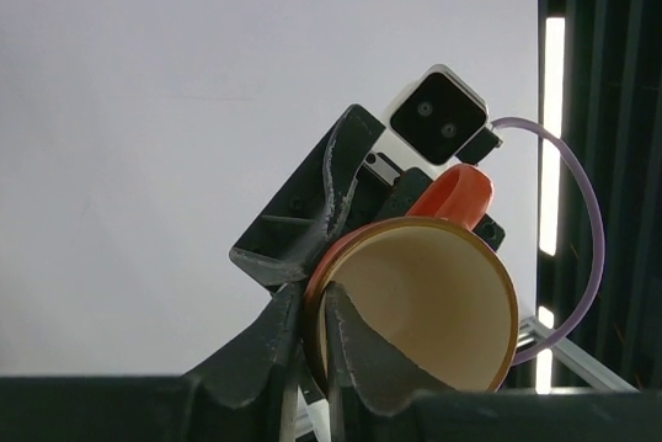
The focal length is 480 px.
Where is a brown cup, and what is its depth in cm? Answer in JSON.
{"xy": [428, 286], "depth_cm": 15.6}
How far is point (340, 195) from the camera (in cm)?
19.7
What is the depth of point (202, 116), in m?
0.621
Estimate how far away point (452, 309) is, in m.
0.154
